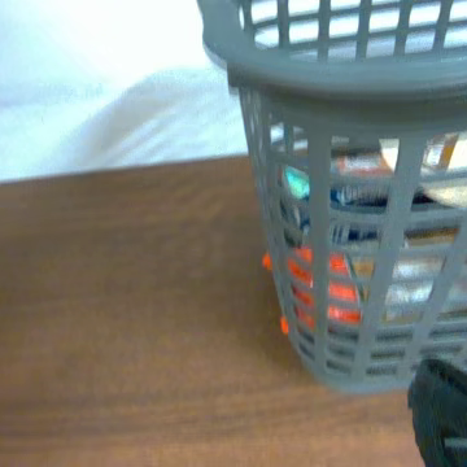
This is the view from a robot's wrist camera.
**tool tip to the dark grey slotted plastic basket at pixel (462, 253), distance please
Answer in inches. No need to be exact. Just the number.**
7

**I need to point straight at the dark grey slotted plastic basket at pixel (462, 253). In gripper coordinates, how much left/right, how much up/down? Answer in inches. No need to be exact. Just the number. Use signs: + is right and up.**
(5, -1)

